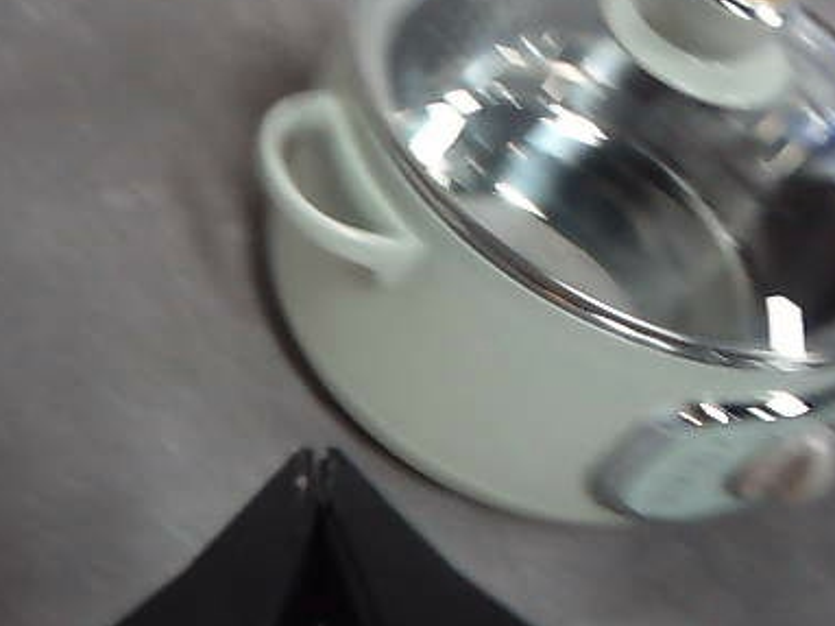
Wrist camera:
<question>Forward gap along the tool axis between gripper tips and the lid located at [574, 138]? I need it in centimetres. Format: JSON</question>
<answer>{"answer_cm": 34.5}</answer>
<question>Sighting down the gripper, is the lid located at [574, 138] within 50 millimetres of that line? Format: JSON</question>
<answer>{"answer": false}</answer>
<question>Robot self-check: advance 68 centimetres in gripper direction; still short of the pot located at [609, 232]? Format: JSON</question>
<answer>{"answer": false}</answer>
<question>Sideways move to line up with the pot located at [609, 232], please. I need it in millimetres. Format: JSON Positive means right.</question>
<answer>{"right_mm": 142}</answer>
